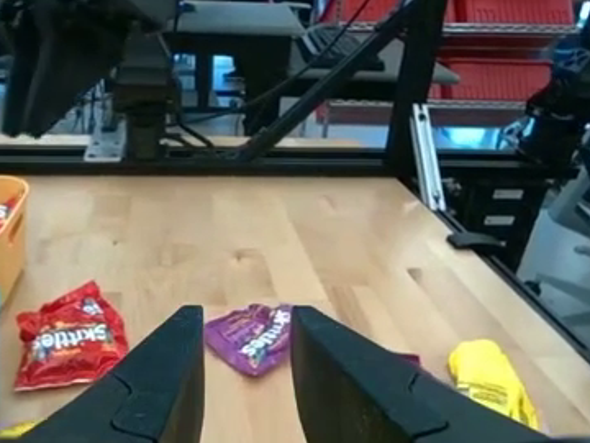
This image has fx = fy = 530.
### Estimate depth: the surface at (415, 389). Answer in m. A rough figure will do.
0.07

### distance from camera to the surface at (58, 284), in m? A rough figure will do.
0.46

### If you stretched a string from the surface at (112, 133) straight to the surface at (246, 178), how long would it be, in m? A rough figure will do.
0.22

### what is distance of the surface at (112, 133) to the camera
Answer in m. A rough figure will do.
0.77

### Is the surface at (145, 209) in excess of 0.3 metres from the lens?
Yes

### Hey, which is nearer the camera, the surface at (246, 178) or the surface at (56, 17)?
surface at (56, 17)

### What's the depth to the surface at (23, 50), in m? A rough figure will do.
0.33

